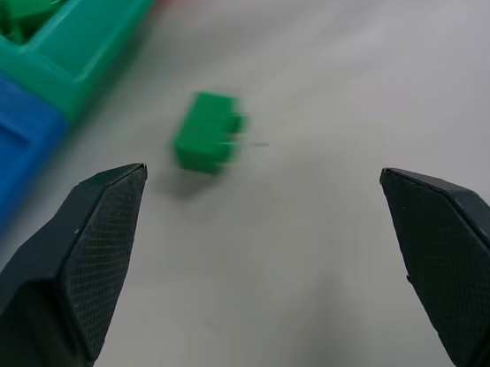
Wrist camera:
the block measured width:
2.5 cm.
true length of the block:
3.6 cm.
